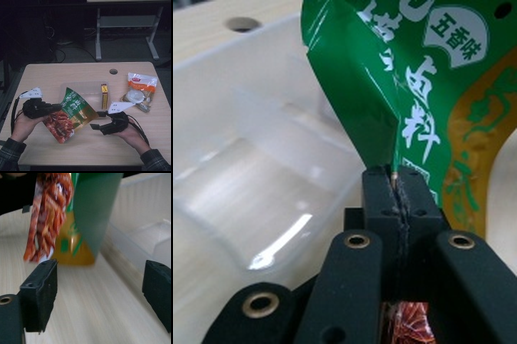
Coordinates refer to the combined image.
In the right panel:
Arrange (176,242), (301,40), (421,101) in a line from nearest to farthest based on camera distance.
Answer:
(421,101)
(176,242)
(301,40)

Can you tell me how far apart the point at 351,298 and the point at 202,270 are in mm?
208

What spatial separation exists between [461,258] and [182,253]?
22.6 cm

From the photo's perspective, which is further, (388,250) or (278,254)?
(278,254)

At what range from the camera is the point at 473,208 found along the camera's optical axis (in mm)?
167

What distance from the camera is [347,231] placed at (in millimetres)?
75

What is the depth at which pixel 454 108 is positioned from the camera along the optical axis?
0.156 m

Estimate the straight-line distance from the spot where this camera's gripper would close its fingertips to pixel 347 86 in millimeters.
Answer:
43

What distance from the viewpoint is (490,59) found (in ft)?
0.461

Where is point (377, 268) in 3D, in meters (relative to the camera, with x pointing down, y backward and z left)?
(0.019, -0.062, -0.007)

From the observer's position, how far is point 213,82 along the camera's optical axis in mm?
265

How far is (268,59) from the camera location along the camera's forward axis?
305mm

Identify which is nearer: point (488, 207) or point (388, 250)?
point (388, 250)

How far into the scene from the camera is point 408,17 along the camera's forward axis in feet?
0.412

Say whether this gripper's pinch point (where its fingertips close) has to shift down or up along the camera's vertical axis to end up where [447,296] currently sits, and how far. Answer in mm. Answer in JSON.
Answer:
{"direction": "down", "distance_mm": 19}

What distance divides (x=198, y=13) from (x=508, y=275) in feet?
1.773

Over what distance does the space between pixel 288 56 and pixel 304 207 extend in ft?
0.521

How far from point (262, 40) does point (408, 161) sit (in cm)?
21.8

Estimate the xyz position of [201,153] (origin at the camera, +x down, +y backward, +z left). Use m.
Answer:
(-0.016, -0.287, 0.129)

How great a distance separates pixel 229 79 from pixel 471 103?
210mm

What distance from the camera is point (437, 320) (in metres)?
0.073

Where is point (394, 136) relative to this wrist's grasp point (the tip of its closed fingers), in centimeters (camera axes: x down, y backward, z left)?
(-2.1, -0.6, -0.3)

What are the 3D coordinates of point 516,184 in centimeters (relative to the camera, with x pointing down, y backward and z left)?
(1.3, -33.3, -19.0)

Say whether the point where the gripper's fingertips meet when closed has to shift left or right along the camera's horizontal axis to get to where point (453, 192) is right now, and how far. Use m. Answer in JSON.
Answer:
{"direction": "right", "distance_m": 0.041}

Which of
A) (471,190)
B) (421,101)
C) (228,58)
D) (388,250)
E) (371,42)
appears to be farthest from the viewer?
(228,58)

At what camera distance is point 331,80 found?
0.121 meters
